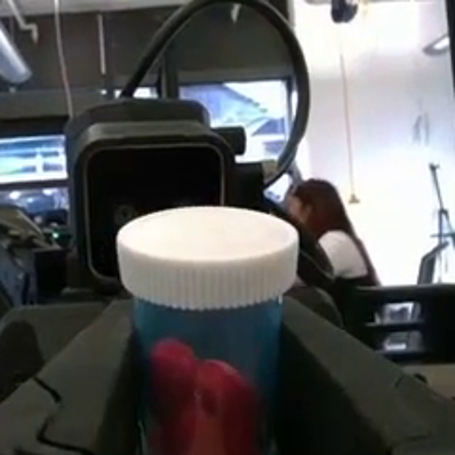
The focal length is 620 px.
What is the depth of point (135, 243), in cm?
8.8
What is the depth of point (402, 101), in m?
4.13
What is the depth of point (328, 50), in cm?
421.0
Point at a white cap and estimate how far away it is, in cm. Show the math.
Pixel: (205, 254)
Endpoints: (118, 258), (296, 258)
Size in the image = 296 - 118 = 178 px
Physical size: about 2.5 cm
Depth = focal length * physical size / size in the image = 620 * 2.5 / 178 = 8.7 cm
